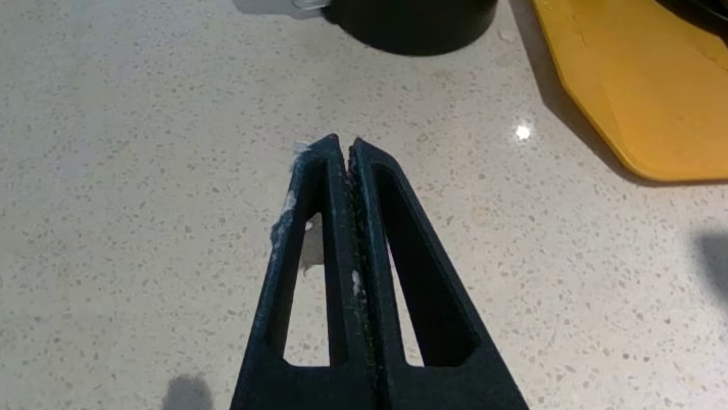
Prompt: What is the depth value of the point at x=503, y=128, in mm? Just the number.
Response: 473

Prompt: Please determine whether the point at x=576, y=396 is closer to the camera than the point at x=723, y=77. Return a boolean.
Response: True

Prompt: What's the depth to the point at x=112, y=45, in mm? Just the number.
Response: 478

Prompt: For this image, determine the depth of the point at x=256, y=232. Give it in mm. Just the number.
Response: 409

